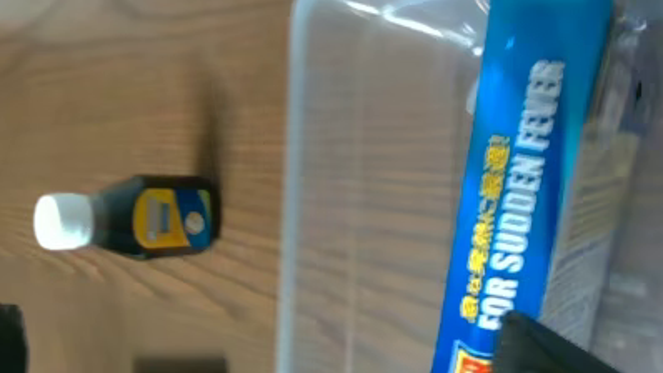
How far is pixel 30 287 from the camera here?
560 millimetres

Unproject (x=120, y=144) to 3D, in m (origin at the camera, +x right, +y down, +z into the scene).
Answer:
(-0.178, -0.036, 0.438)

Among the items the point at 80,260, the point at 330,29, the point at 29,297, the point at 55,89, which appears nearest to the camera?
the point at 330,29

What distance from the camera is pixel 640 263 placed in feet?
0.68

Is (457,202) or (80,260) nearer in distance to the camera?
(457,202)

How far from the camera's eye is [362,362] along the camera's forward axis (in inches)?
11.15

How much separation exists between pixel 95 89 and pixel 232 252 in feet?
0.77

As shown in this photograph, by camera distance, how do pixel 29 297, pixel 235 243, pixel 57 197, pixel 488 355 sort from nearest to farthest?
pixel 488 355 → pixel 57 197 → pixel 235 243 → pixel 29 297

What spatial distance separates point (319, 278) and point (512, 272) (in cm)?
16.6

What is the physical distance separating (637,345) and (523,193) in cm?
10.3

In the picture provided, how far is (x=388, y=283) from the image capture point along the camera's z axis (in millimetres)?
272

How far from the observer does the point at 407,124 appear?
0.869 ft

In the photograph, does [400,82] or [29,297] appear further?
[29,297]

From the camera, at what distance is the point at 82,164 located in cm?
48.1

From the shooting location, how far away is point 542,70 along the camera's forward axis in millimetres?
139

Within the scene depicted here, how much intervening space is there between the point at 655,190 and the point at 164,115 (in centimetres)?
31.1

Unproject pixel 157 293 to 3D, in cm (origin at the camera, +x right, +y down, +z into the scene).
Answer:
(-13.2, 8.1, 40.1)

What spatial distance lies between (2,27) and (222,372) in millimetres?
549

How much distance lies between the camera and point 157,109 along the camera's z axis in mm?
402

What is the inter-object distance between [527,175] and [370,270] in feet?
0.48

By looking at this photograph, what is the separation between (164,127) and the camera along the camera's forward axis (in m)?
0.40

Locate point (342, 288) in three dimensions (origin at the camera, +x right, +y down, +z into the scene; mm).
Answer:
(5, 53, 291)

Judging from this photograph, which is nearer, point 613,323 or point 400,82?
point 613,323
